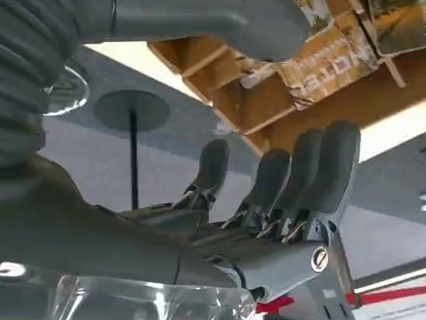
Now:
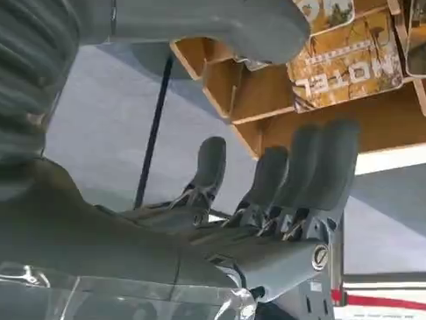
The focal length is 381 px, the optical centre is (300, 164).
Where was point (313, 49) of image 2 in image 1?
[300, 57]
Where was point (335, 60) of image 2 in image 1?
[319, 61]
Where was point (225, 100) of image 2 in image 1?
[233, 117]
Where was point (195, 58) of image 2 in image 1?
[202, 87]
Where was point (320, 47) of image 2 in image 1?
[305, 53]
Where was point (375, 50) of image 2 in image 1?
[350, 44]
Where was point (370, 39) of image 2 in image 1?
[343, 37]
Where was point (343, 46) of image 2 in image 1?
[323, 47]
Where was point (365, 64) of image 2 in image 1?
[345, 57]
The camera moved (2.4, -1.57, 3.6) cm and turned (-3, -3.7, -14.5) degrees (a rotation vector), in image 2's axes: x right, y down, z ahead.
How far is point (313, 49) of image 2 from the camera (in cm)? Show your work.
In image 1: (300, 57)
Lens distortion: small
Without the rotation = (300, 57) rotated by (3, 3.7, 14.5) degrees = (355, 41)
Parallax in x = 355 - 313 = 42 px
Pixels from centre = 355 - 300 = 55 px
Depth = (focal length * move right - pixels from centre * move ahead) / parallax = (381 * 2.4 - 55 * 3.6) / 42 = (914.4 - 198) / 42 = 716.4 / 42 = 17.1 cm
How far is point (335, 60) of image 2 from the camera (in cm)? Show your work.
In image 1: (319, 61)
Lens distortion: small
Without the rotation = (319, 61) rotated by (3, 3.7, 14.5) degrees = (372, 50)
Parallax in x = 372 - 335 = 37 px
Pixels from centre = 372 - 300 = 72 px
Depth = (focal length * move right - pixels from centre * move ahead) / parallax = (381 * 2.4 - 72 * 3.6) / 37 = (914.4 - 259.2) / 37 = 655.2 / 37 = 17.7 cm
